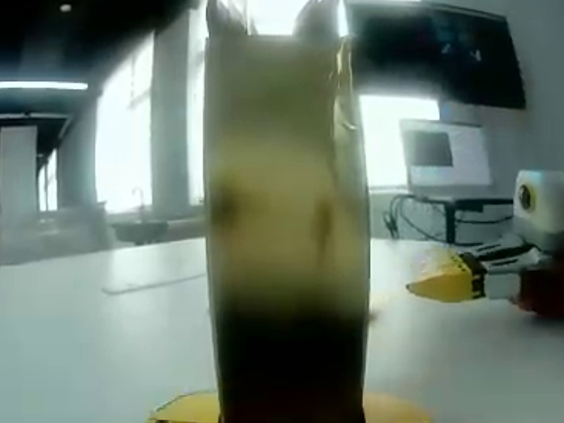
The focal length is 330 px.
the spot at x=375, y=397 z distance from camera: 3.6 inches
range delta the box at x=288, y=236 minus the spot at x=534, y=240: -6.0 inches
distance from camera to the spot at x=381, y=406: 3.3 inches
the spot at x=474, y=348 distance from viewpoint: 8.2 inches
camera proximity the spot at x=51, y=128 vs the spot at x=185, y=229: the spot at x=185, y=229
